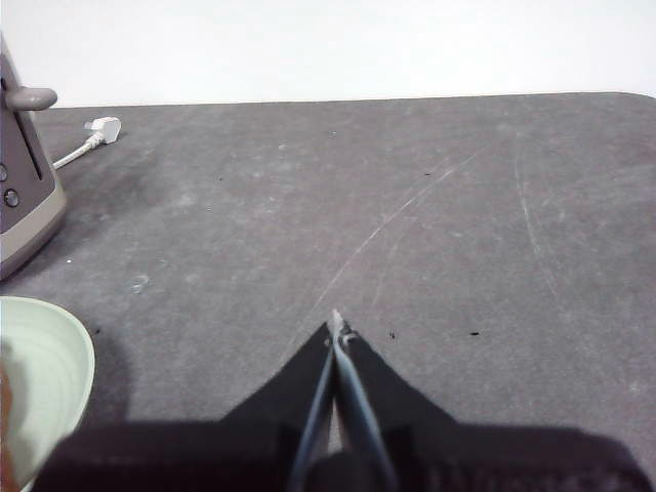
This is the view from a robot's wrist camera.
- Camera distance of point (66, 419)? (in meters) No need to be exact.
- Approximately 0.25 m
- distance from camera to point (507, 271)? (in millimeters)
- Approximately 357 mm
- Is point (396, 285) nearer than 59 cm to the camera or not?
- Yes
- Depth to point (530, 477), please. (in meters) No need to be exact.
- Approximately 0.05 m
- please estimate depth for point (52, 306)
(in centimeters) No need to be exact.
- Approximately 30 cm
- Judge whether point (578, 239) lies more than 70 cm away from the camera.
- No
